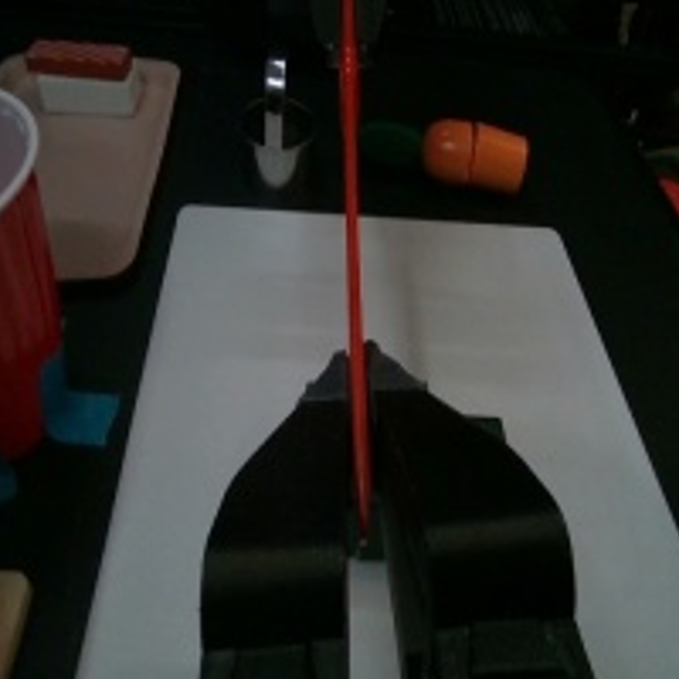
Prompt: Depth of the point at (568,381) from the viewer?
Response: Estimated at 316 mm.

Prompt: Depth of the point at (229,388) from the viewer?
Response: Estimated at 294 mm.

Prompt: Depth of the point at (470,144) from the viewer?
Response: Estimated at 410 mm.

